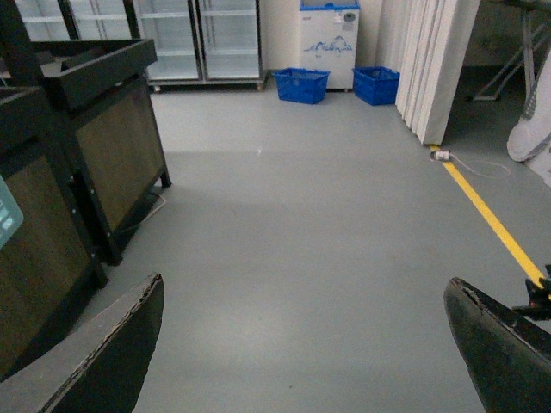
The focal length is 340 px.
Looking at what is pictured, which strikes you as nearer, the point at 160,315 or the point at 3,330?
the point at 160,315

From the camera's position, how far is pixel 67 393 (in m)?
0.061

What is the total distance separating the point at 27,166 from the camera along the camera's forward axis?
876 mm

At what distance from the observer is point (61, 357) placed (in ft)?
0.217

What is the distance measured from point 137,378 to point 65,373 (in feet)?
0.082

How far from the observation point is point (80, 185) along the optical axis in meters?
1.080

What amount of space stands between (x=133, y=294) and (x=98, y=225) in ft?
4.007

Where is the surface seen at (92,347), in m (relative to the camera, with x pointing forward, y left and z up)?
(0.069, 0.037, -0.028)

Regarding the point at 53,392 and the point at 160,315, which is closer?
the point at 53,392

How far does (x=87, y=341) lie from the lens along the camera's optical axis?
0.071m

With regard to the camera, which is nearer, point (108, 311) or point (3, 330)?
point (108, 311)

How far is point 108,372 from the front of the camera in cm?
7.2

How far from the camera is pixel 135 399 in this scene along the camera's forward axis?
0.279 ft

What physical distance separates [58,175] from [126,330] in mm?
1091

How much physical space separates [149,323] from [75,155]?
1140 millimetres

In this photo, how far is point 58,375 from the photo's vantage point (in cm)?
6.2

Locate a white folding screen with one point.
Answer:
[435, 60]

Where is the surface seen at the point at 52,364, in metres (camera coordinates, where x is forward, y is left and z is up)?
(0.065, 0.043, -0.029)
